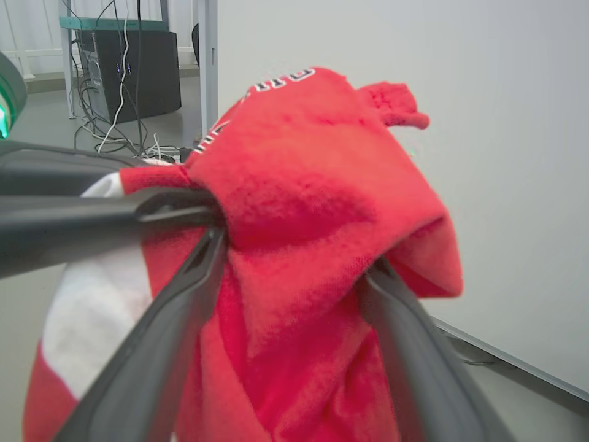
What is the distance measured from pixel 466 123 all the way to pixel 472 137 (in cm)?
2.4

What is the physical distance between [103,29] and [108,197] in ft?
5.604

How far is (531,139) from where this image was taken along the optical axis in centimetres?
42.9

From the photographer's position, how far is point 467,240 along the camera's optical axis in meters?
0.539

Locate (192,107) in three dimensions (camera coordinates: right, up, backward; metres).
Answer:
(-0.704, 0.783, -2.036)

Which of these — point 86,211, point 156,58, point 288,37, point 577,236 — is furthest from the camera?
point 156,58

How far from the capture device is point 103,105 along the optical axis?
4.891 feet

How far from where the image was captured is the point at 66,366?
0.281 feet

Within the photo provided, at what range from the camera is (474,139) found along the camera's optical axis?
0.469 m

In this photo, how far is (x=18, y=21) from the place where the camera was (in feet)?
5.945

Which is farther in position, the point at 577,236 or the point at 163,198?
the point at 577,236

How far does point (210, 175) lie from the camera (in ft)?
0.288

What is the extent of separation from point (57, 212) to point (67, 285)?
0.98 inches

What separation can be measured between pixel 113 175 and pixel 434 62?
511 millimetres

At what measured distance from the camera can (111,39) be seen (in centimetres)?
135.4

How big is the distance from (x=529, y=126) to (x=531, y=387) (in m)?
0.552

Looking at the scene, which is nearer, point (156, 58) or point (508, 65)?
point (508, 65)

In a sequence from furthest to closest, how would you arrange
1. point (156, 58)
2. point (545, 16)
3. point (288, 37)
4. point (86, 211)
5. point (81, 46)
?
point (156, 58)
point (81, 46)
point (288, 37)
point (545, 16)
point (86, 211)

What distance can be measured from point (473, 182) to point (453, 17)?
0.250 meters

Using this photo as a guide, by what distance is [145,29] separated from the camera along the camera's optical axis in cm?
152.4

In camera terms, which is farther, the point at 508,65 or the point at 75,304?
the point at 508,65

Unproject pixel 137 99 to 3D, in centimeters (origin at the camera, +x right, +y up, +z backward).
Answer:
(-87.5, 67.6, -163.6)

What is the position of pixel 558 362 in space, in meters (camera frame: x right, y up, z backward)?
(0.487, -0.262, -0.540)
